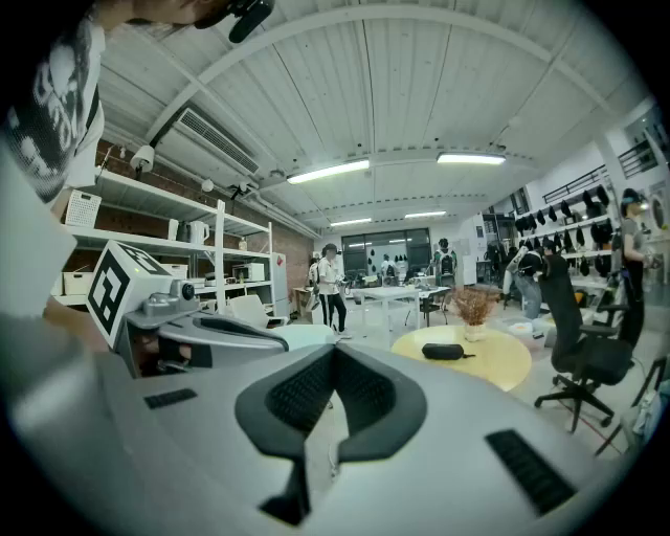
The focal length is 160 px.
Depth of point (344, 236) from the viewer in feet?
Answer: 15.7 ft
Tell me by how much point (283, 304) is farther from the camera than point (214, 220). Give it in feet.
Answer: 3.2 ft
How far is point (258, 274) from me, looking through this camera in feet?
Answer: 6.9 ft
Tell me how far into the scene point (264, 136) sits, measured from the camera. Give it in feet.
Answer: 5.3 ft
